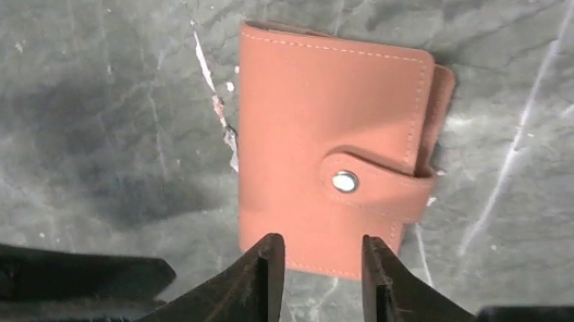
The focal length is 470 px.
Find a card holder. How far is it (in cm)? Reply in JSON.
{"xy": [343, 99], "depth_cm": 17.1}
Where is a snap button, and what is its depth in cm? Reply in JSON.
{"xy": [343, 180], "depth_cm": 18.2}
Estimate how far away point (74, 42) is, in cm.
20.9
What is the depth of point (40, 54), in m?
0.217
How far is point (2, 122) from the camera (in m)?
0.245
